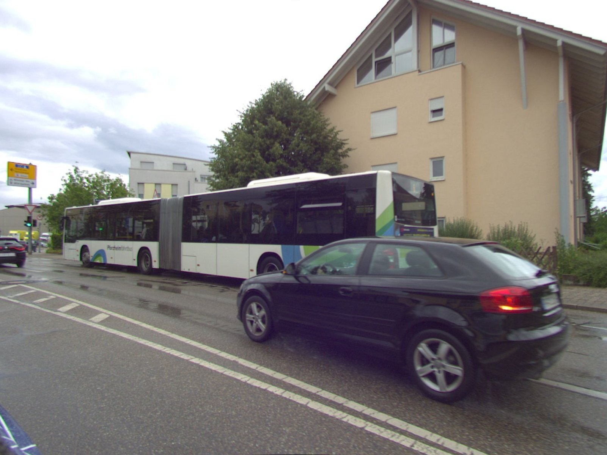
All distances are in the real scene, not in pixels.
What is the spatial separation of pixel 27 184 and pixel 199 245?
25985mm

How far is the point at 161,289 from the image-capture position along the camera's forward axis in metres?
13.1

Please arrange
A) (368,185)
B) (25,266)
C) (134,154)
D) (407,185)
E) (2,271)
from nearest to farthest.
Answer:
1. (407,185)
2. (368,185)
3. (2,271)
4. (25,266)
5. (134,154)

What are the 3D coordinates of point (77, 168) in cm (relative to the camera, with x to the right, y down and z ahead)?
(-1866, -470, 3099)

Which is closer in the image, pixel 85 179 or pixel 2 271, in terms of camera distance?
pixel 2 271

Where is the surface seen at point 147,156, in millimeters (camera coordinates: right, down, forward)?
(-20745, -9113, 49750)

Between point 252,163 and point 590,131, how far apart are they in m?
22.8

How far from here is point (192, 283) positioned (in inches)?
463

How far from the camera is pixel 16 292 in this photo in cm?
940

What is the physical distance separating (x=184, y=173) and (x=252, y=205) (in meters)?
39.0

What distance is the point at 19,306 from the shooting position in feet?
24.8

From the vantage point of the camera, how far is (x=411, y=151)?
18.5 meters

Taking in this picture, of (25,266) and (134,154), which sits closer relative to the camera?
(25,266)

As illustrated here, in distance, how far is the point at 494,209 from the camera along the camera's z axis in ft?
54.8

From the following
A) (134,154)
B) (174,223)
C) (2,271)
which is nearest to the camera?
(174,223)

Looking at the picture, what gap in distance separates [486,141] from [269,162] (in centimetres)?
983

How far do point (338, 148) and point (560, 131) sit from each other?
9.19 meters

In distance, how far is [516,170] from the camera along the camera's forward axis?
53.8ft

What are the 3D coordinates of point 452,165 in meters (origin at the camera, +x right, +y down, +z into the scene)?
(6.77, -2.78, 17.37)

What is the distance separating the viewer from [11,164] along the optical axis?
1126 inches

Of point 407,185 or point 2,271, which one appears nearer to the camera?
point 407,185

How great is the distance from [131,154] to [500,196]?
45.6m

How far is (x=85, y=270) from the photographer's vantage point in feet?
52.8
